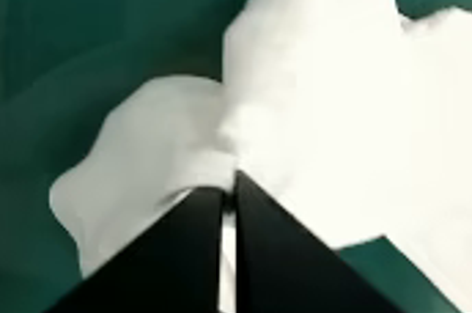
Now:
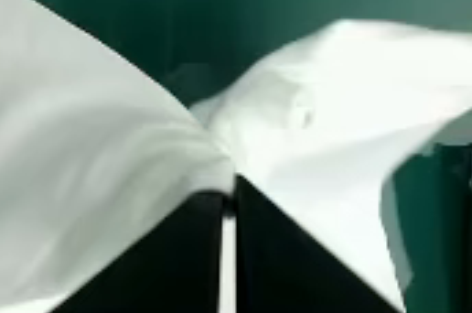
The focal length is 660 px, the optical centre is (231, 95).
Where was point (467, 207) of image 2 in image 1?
out of view
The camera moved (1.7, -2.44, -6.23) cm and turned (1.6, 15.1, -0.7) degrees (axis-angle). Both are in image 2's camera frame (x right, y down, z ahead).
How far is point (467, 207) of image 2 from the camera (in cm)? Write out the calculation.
Match in image 1: out of view, so can't triangulate
Depth by eye ≈ 96.9 cm
